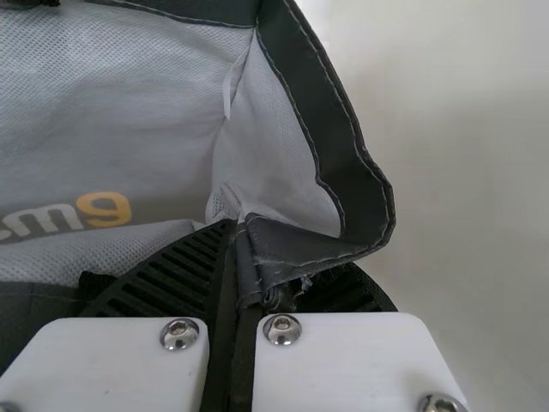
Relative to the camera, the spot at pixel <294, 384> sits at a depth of 5.9 cm.
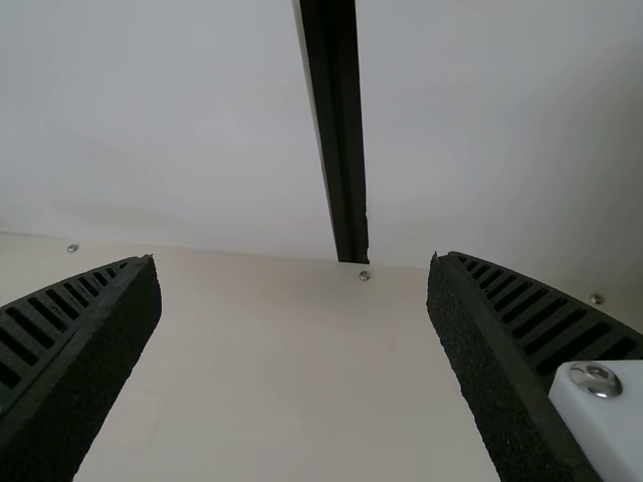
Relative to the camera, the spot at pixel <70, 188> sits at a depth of 50.1 cm.
